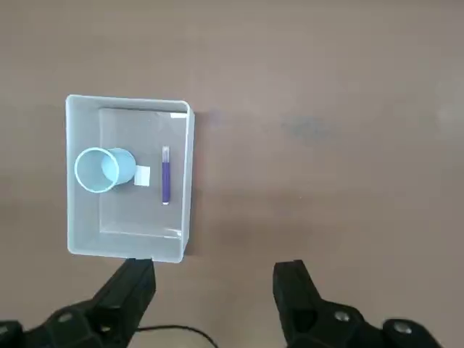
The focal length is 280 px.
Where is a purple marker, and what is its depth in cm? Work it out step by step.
Location: (166, 178)
Opposite edges: (166, 146), (166, 204)
Size in the image = 204 - 146 = 58 px
Real size ≈ 13.2 cm
Depth = focal length * real size / size in the image = 280 * 13.2 / 58 = 63.7 cm
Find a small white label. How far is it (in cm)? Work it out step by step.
Location: (143, 175)
Opposite edges: (142, 166), (142, 185)
Size in the image = 185 - 166 = 19 px
Real size ≈ 4.6 cm
Depth = focal length * real size / size in the image = 280 * 4.6 / 19 = 67.8 cm
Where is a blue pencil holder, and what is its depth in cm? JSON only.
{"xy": [99, 169], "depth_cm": 63.9}
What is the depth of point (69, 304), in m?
0.705
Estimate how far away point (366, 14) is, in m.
0.587
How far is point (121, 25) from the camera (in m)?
0.610
